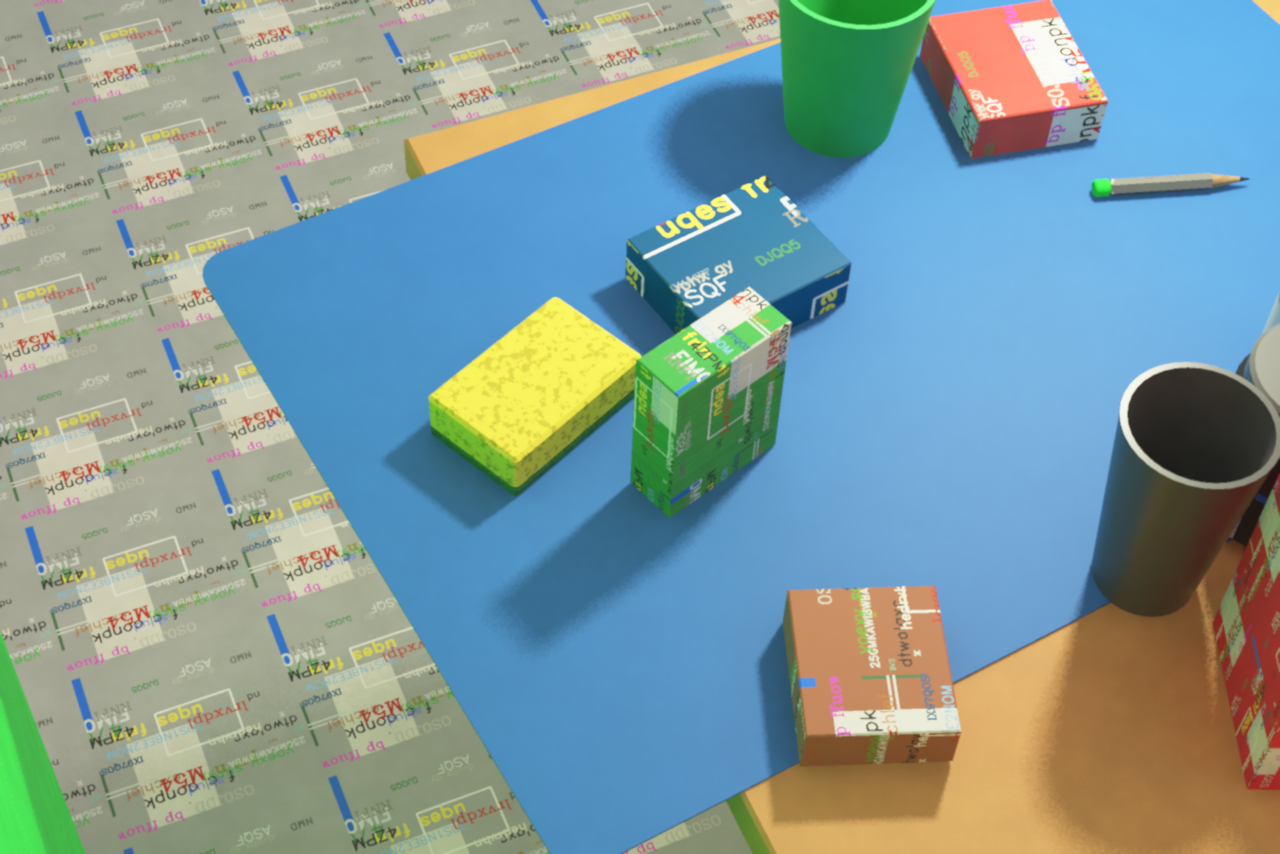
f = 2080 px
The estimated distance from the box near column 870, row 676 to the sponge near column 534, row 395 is 21.7 centimetres.
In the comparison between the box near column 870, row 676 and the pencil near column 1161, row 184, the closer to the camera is the box.
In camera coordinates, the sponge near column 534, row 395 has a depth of 100.3 centimetres.
